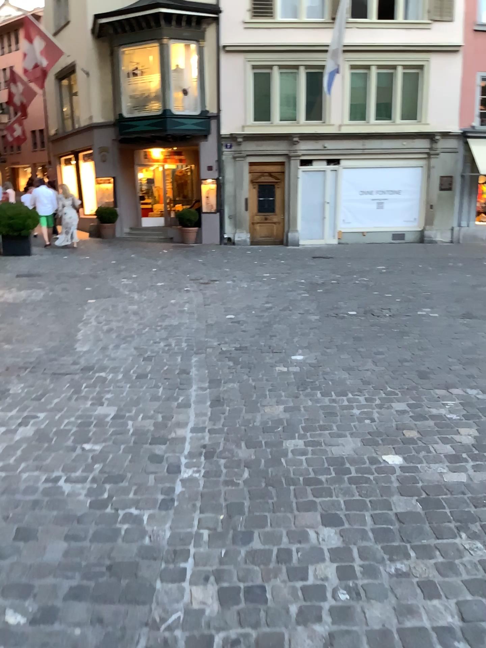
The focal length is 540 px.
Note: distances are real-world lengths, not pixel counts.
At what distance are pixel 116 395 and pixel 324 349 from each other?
5.97 ft

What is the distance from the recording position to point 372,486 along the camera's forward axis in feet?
8.01

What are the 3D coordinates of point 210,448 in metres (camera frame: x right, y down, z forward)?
(-0.17, 0.70, 2.86)

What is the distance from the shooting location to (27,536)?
2121 millimetres

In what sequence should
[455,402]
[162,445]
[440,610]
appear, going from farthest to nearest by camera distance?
[455,402]
[162,445]
[440,610]

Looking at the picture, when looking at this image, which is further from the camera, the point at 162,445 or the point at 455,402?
the point at 455,402

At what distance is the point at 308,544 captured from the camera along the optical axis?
6.70 feet

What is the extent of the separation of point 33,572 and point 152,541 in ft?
1.41

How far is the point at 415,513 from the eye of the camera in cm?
221

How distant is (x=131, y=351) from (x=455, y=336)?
9.31 feet

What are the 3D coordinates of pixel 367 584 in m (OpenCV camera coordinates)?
(0.42, 0.90, 1.81)

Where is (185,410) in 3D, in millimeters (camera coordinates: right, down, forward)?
(-357, 582, 3369)

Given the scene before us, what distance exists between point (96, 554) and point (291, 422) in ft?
4.70

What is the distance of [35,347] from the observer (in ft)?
15.2

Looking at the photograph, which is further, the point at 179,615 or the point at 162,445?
the point at 162,445

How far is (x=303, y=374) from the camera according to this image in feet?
13.0

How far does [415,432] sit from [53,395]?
228cm

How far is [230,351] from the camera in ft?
14.9

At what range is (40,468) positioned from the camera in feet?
8.61

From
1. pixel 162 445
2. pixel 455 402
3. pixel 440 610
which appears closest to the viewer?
pixel 440 610

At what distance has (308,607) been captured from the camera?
171 cm

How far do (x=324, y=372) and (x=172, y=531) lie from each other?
2121 millimetres

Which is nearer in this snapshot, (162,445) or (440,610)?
(440,610)
